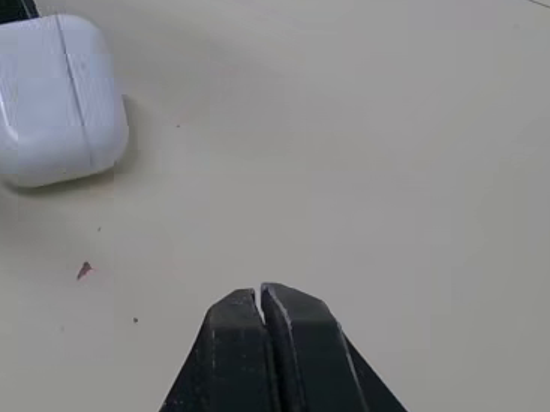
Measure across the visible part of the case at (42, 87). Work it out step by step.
True size ≈ 5.3 cm
Endpoints: (26, 20), (66, 180)
Apparent size = √((66 - 26)² + (180 - 20)²) = 165 px
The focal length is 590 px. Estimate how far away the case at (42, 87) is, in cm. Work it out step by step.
Depth = focal length · true size / apparent size = 590 · 5.3 / 165 = 19.0 cm
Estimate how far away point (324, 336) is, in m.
0.074
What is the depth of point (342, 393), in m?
0.067
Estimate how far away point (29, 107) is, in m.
0.180
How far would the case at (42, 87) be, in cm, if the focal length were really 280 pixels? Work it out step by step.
Depth = focal length · true size / apparent size = 280 · 5.3 / 165 = 9.0 cm
